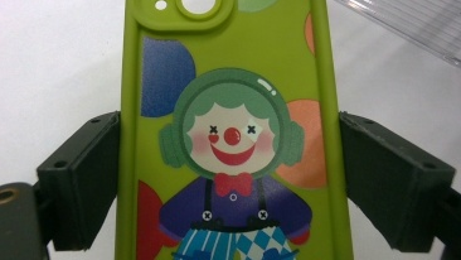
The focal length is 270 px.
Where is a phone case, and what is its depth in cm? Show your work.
Pixel: (232, 189)
Opposite edges: (121, 108), (336, 108)
Size in the image = 336 − 121 = 215 px
Real size ≈ 6.7 cm
Depth = focal length × real size ÷ size in the image = 270 × 6.7 ÷ 215 = 8.4 cm
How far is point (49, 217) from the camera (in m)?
0.06
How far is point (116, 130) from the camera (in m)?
0.08
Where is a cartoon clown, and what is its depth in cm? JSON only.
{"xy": [236, 215], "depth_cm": 8.0}
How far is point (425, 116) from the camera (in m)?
0.19
